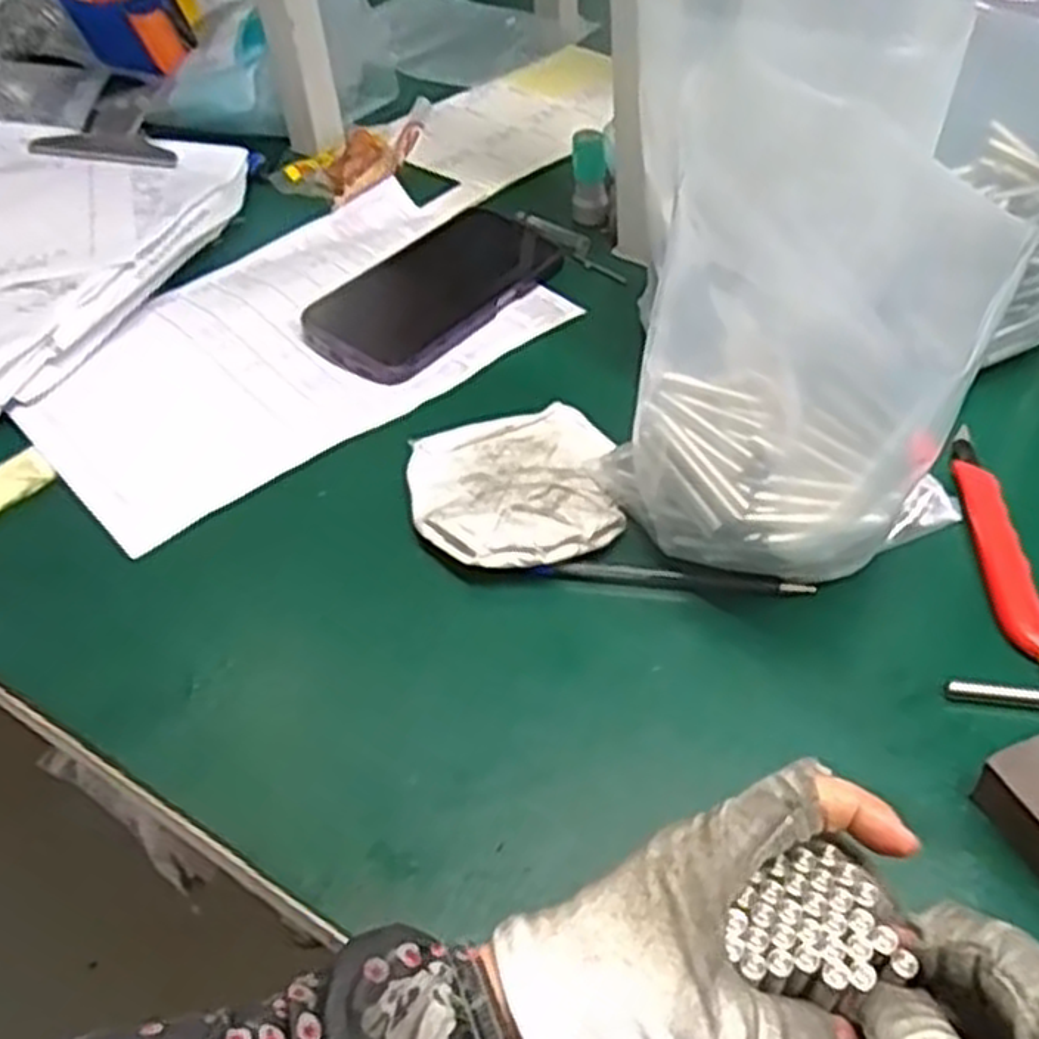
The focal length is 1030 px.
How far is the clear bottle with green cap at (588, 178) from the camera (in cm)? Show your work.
Endpoints: (590, 129), (591, 228)
True size ≈ 6.7 cm
Size in pixels = √((591 - 590)² + (228 - 129)²) = 99 px
Depth = focal length × true size / size in pixels = 1030 × 6.7 / 99 = 69.7 cm
